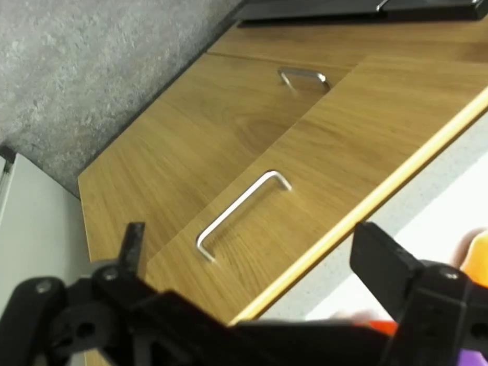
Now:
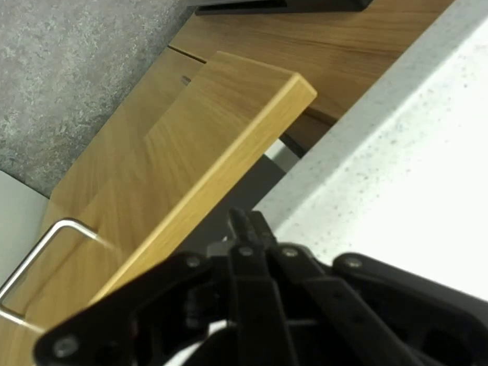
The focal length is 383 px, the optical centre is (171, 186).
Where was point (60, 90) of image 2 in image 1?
[93, 82]
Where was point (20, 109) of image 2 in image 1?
[50, 96]
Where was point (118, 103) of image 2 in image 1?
[148, 100]
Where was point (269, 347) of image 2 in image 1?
on the gripper
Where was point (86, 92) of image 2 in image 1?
[117, 87]
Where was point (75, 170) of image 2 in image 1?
[116, 156]
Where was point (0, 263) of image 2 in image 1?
[47, 237]
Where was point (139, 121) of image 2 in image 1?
[211, 108]
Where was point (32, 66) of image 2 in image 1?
[69, 56]
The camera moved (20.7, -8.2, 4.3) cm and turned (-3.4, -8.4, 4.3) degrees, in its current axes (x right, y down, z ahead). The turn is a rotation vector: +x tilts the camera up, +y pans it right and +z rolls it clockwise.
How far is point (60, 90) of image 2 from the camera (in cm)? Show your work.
Same point in image 1: (93, 82)
Lens distortion: small
With the camera's turn undone = (93, 82) rotated by (3.4, 8.4, -4.3) degrees = (141, 64)
Parallax in x = 141 - 60 = 81 px
Pixels from centre = 141 - 171 = -30 px
Depth = (focal length * move right - pixels from centre * move ahead) / parallax = (383 * 20.7 - (-30) * 4.3) / 81 = (7928.1 - (-129)) / 81 = 8057.1 / 81 = 99.5 cm
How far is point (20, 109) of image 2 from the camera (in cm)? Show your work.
Same point in image 1: (50, 96)
Lens distortion: small
With the camera's turn undone = (50, 96) rotated by (3.4, 8.4, -4.3) degrees = (101, 82)
Parallax in x = 101 - 20 = 81 px
Pixels from centre = 101 - 171 = -70 px
Depth = (focal length * move right - pixels from centre * move ahead) / parallax = (383 * 20.7 - (-70) * 4.3) / 81 = (7928.1 - (-301)) / 81 = 8229.1 / 81 = 101.6 cm
